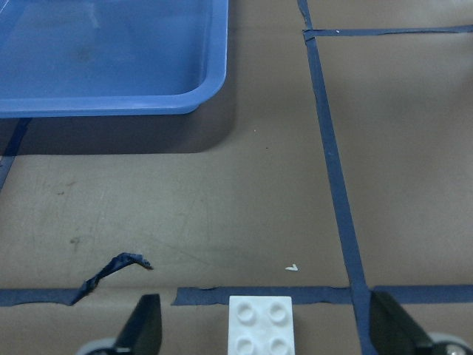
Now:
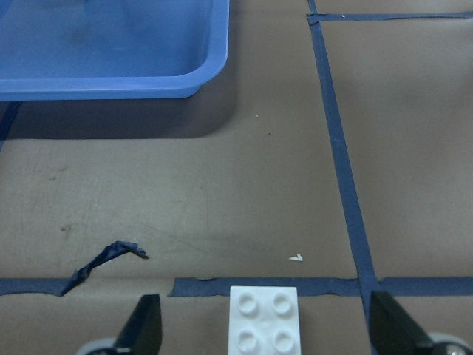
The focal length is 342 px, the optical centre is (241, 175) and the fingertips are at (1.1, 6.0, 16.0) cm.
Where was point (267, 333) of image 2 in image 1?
[264, 340]
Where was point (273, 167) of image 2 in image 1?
[270, 180]
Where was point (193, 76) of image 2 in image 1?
[193, 94]
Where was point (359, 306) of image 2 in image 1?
[351, 314]
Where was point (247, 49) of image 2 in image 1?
[246, 64]
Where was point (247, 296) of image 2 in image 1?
[245, 305]
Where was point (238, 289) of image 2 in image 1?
[236, 298]
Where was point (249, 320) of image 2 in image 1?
[247, 327]
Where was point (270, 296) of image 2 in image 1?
[267, 305]
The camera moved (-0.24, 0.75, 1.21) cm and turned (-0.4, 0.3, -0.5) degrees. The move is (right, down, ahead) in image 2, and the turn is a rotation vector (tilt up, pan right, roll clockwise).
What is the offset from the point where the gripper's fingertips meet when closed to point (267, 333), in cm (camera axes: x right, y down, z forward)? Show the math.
Same point in image 1: (264, 340)
Lens distortion: small
With the camera's turn undone = (264, 340) rotated by (0.4, -0.3, 0.5) degrees = (261, 337)
Parallax in x = 261 - 267 = -6 px, too small to triangulate
Depth ~ 15.1 cm
Right of the camera = (x - centre x) * depth / focal length = (267 - 241) * 15.1 / 342 = 1.1 cm
Down from the camera = (y - centre y) * depth / focal length = (333 - 175) * 15.1 / 342 = 7.0 cm
Offset = (right, down, depth) - fingertips = (1.1, 7.0, 15.1) - (1.1, 6.0, 16.0) = (0.0, 1.0, -0.9) cm
If I closed now, would that point be between the fingertips? yes
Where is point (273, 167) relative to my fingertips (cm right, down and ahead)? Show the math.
Same point in image 1: (270, 180)
Lens distortion: small
With the camera's turn undone = (270, 180) rotated by (0.4, -0.3, 0.5) degrees = (268, 178)
Parallax in y = 178 - 167 = 11 px
Pixels from centre = 178 - 175 = 3 px
Depth = (focal length * move down - pixels from centre * move ahead) / parallax = (342 * 0.75 - 3 * 1.21) / 11 = (256.5 - 3.63) / 11 = 252.87 / 11 = 23.0 cm
Right of the camera = (x - centre x) * depth / focal length = (273 - 241) * 23.0 / 342 = 2.2 cm
Down from the camera = (y - centre y) * depth / focal length = (167 - 175) * 23.0 / 342 = -0.5 cm
Offset = (right, down, depth) - fingertips = (2.2, -0.5, 23.0) - (1.1, 6.0, 16.0) = (1.1, -6.5, 7.0) cm
If I closed now, would that point be between the fingertips? no
